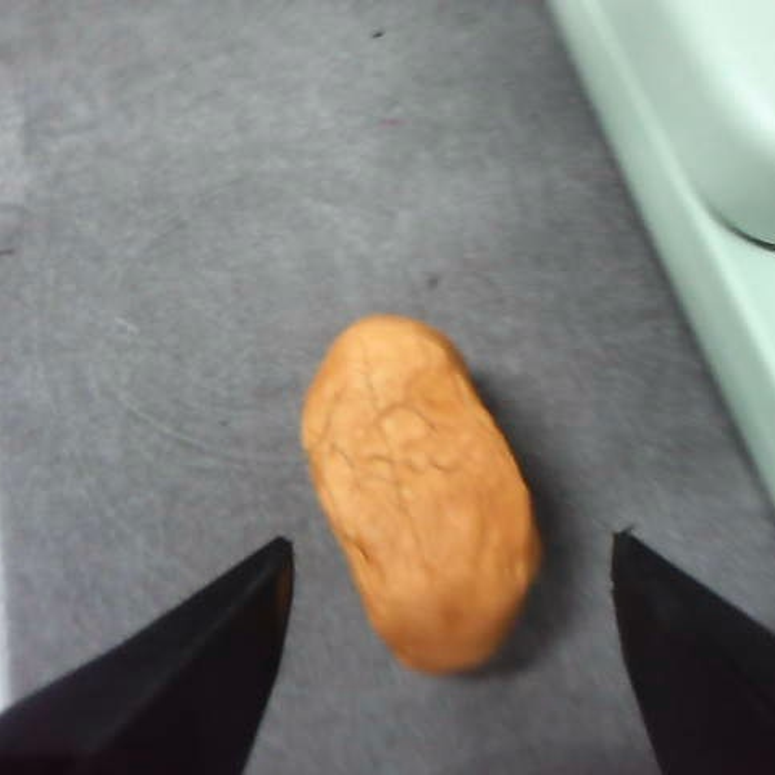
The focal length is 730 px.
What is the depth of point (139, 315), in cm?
23.6
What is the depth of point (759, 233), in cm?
18.2
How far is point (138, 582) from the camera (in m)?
0.21
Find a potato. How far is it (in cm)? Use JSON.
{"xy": [425, 499], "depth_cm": 17.1}
